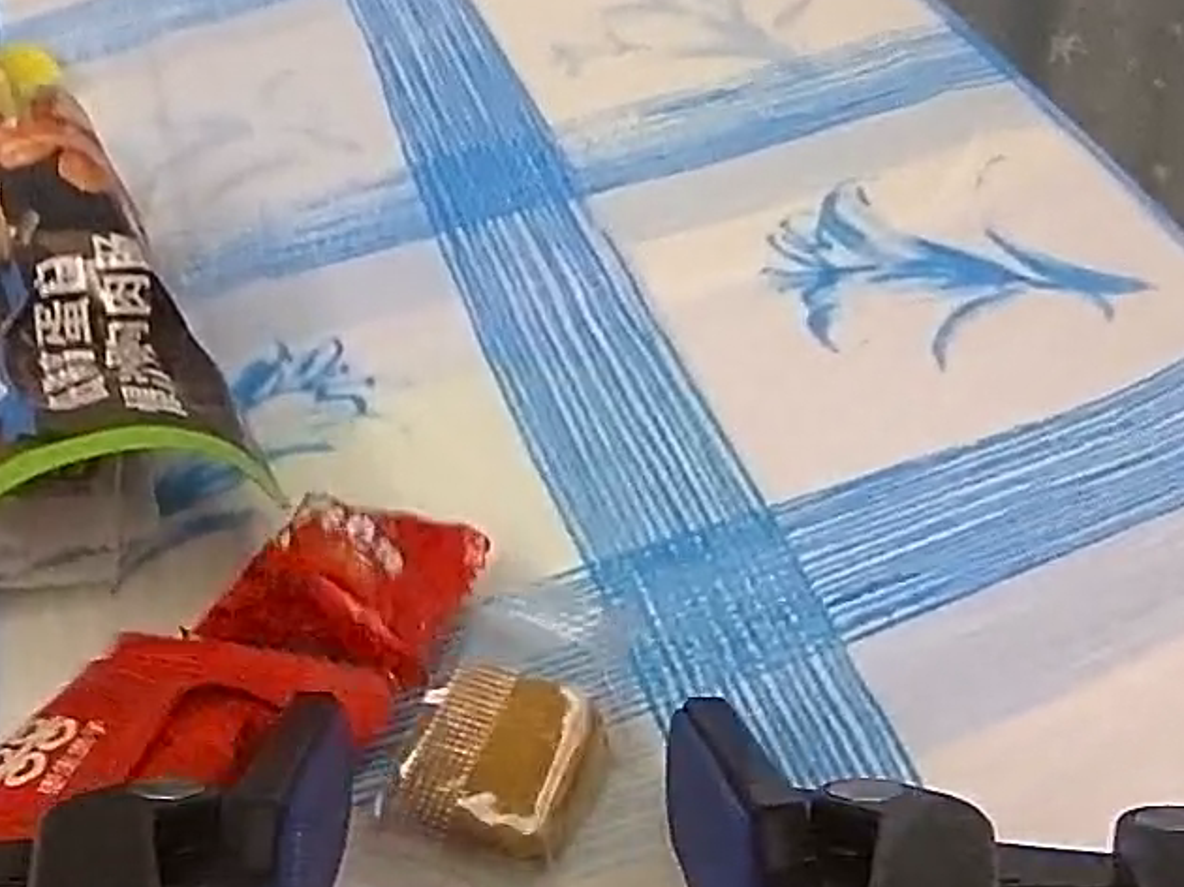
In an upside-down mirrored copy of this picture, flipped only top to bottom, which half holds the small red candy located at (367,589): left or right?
left

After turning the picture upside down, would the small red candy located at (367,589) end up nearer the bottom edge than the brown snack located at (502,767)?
yes

